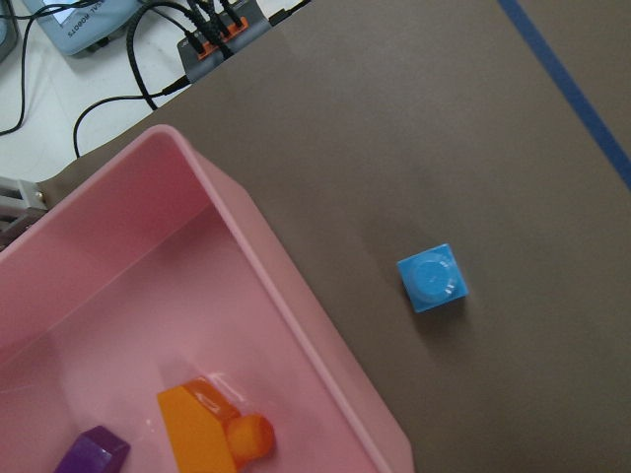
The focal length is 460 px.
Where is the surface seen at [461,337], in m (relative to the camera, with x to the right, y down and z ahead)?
(0.092, 0.065, 0.289)

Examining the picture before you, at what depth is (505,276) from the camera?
0.286 m

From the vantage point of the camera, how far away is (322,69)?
33.1 cm

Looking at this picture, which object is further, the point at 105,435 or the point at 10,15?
the point at 10,15

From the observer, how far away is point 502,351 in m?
0.282

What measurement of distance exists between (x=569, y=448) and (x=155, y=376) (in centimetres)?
27.8

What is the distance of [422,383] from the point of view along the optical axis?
0.291 m

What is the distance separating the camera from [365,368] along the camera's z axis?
0.301m

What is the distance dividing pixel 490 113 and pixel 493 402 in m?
0.184

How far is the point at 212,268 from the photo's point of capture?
1.098 ft

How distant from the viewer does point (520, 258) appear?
11.24 inches

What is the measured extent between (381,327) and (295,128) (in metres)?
0.153

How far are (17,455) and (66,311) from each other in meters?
0.123

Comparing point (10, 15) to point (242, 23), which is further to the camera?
point (10, 15)

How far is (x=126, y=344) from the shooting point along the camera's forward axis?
1.134ft

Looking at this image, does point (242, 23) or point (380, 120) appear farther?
point (242, 23)

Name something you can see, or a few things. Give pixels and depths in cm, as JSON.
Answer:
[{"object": "purple block", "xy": [95, 455], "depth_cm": 31.6}]

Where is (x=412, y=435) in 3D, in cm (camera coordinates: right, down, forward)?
(6.1, 12.7, 29.0)
